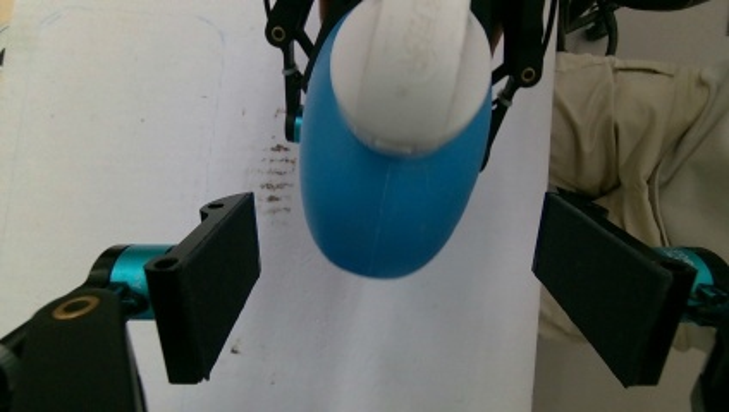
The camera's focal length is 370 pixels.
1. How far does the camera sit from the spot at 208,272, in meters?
0.078
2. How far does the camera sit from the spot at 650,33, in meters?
0.889
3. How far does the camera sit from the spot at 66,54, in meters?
0.340
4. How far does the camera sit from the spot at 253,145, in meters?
0.332
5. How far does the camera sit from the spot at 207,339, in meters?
0.077
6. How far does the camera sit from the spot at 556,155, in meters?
0.475
